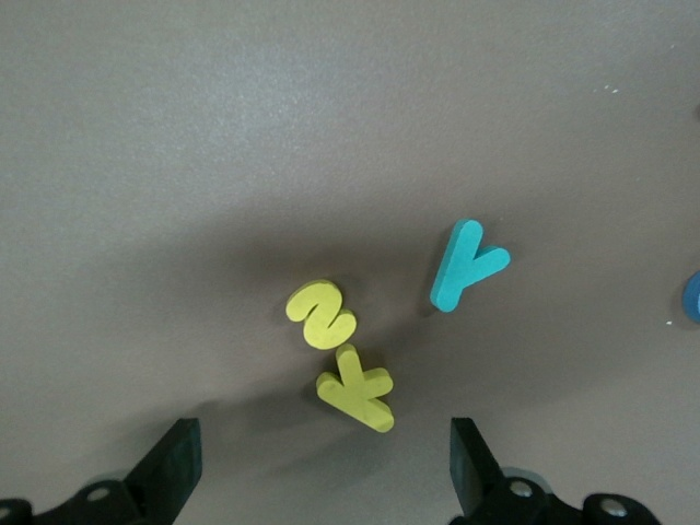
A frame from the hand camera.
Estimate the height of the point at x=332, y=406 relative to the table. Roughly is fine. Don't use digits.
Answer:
zero centimetres
